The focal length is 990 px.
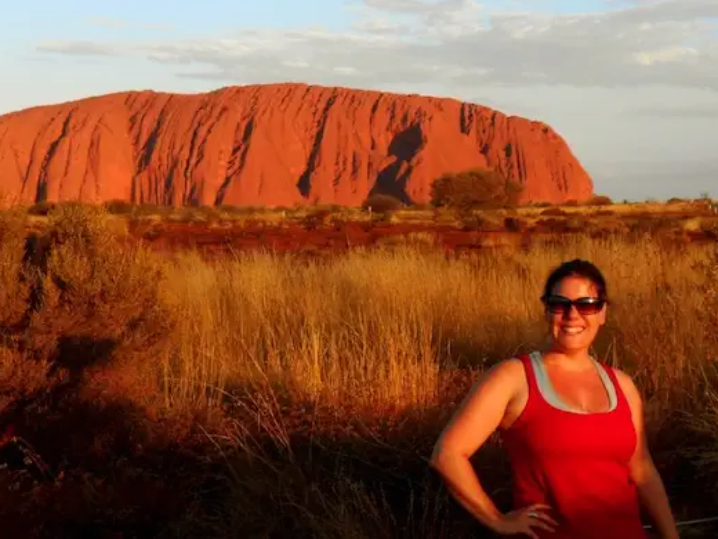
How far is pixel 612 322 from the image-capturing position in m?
7.87

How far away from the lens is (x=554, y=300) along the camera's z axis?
8.84 ft

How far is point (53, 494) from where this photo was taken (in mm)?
5012

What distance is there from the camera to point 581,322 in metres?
2.67

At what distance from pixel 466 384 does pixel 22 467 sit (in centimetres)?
272

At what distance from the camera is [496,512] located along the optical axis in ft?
8.13

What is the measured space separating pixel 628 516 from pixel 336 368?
367 cm

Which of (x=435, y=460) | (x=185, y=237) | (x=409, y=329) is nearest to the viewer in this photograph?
(x=435, y=460)

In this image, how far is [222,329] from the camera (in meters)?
8.65

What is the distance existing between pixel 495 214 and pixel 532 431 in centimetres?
3722

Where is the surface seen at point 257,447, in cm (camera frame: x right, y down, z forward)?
(-55, 95, 529)

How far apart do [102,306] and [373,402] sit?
194 cm

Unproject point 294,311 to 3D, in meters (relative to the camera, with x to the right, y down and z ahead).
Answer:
(-0.62, 0.40, 9.47)

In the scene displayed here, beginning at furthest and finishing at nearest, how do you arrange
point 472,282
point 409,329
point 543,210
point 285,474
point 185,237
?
point 543,210, point 185,237, point 472,282, point 409,329, point 285,474

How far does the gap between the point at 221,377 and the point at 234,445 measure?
1.37 metres

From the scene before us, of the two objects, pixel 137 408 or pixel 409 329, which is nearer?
pixel 137 408

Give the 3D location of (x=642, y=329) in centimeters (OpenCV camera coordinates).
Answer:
(193, 41, 681)

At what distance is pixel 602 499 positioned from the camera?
2.54 meters

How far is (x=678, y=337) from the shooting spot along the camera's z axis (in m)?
6.59

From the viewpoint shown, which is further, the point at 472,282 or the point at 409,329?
the point at 472,282

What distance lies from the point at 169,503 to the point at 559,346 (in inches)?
110

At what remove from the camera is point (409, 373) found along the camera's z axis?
6.01 metres
